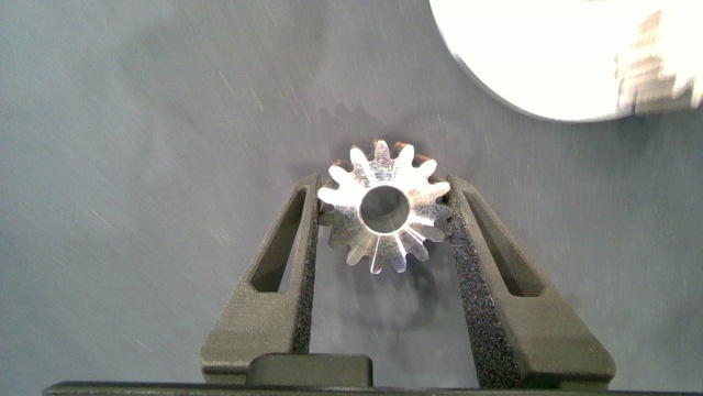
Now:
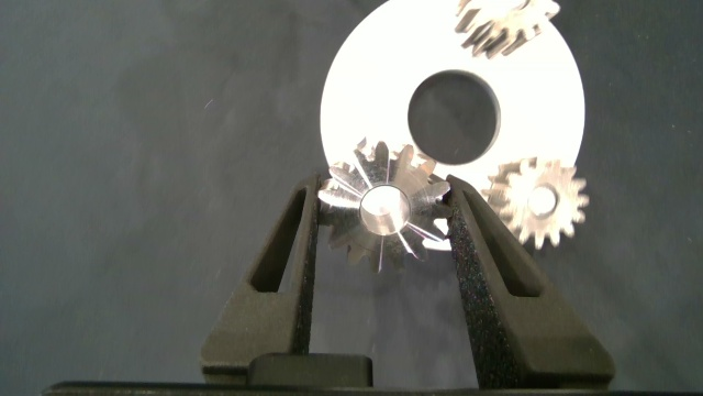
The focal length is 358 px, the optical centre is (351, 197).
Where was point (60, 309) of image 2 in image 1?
[33, 111]
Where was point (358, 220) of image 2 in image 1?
moved
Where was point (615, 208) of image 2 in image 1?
out of view
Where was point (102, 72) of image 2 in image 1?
out of view
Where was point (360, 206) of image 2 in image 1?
moved
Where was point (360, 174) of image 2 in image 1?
moved
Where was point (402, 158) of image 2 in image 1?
moved
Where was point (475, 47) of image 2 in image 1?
out of view
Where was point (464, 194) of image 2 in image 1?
on the gripper
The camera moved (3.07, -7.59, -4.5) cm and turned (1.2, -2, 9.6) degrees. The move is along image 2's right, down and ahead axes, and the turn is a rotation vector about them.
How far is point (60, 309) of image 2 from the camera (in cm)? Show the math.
Same point in image 1: (33, 111)
Lens distortion: small
Without the rotation = (33, 111) rotated by (-1.2, 2, -9.6) degrees = (47, 173)
Disparity in y = 173 − 309 = -136 px
Pixels from centre = 173 − 197 = -24 px
Depth = (focal length × move down − pixels from centre × move ahead) / disparity = (358 × (-7.59) − (-24) × (-4.5)) / (-136) = (-2717.22 − 108) / (-136) = -2825.22 / (-136) = 20.8 cm
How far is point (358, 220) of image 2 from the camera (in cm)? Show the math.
Same point in image 1: it moved, so can't triangulate
Depth ≈ 11.4 cm
